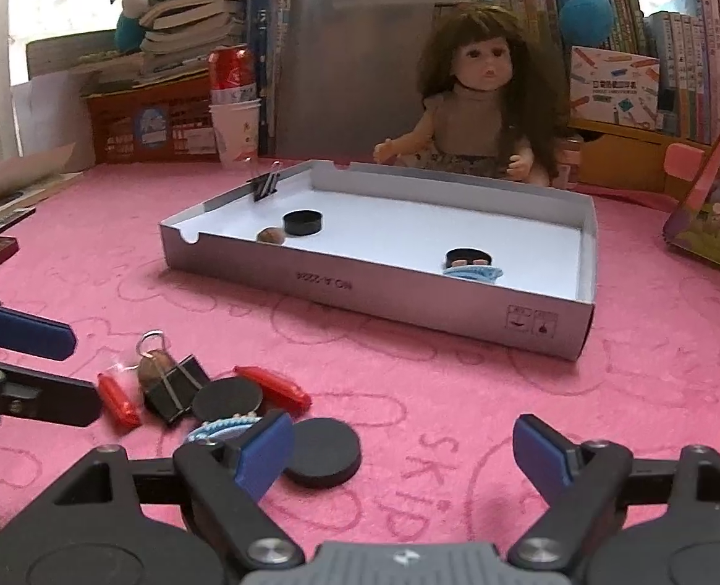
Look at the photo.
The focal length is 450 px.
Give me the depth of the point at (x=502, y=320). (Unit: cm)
Maybe 23.3 cm.
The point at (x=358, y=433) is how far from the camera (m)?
0.182 m.
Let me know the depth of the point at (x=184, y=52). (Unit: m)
Around 0.638 m.
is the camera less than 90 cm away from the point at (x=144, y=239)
yes
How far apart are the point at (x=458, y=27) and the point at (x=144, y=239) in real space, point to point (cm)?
Roughly 38.5 cm in a straight line.
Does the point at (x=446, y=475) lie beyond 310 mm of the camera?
no
